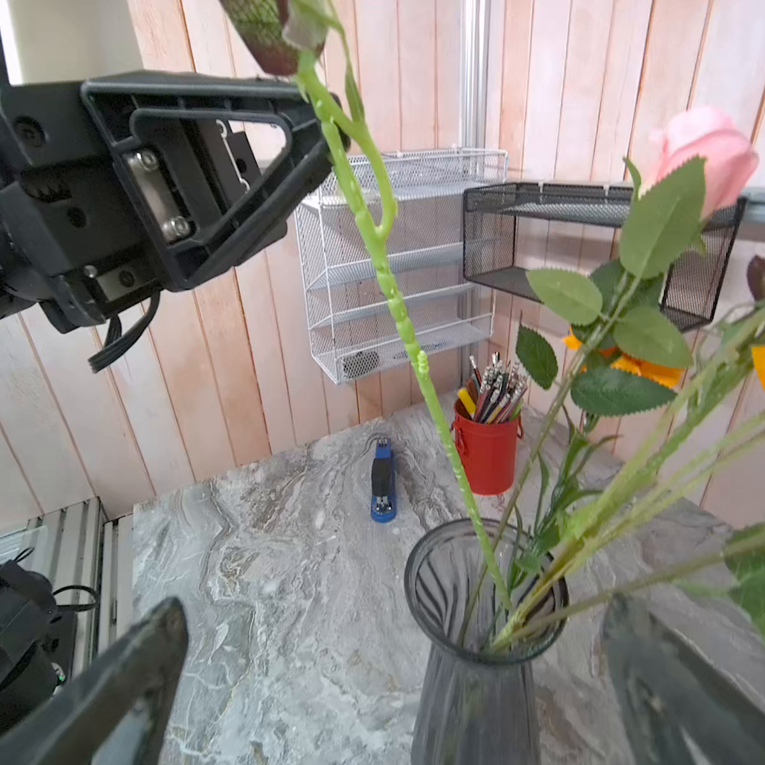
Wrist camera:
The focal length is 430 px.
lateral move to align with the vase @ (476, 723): 5.1 cm to the right.
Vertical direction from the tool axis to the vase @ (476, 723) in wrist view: Down.
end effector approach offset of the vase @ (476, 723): 9.7 cm.
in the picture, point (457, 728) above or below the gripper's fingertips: Below.
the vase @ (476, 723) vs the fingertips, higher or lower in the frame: Lower.
